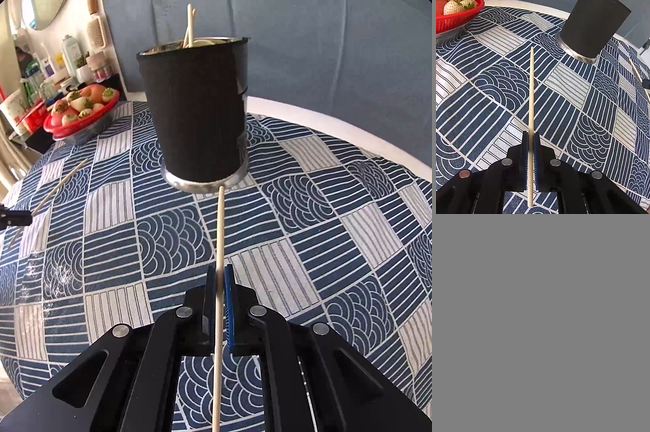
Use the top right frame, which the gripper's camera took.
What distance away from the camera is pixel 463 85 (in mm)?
150

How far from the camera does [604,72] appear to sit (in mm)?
300

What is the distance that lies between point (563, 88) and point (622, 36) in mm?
678

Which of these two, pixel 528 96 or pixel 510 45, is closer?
pixel 528 96

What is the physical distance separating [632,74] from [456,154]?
509 mm

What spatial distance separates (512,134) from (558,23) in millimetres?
351

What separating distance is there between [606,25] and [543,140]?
0.767ft

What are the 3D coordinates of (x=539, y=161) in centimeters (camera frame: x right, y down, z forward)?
(-0.2, 3.5, 8.1)

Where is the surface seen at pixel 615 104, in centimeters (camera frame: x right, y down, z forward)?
(15.4, -0.4, 25.6)

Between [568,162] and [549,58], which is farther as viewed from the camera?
[549,58]

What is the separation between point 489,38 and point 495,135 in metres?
0.178

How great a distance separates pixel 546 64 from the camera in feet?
0.735

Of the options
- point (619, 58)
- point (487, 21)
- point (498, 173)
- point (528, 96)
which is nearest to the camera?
point (498, 173)

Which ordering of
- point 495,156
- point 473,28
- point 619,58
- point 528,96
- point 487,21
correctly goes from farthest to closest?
point 619,58
point 487,21
point 473,28
point 528,96
point 495,156

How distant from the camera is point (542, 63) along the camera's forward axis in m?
0.222

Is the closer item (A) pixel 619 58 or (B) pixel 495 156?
(B) pixel 495 156

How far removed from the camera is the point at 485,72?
172 mm

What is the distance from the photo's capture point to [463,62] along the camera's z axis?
0.165 metres

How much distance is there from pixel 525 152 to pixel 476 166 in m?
0.067

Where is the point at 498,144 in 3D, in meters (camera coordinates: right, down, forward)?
(-0.048, 0.041, 0.137)

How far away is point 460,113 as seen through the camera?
0.134 metres

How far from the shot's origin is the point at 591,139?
0.622 feet

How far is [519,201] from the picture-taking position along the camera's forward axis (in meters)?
0.115
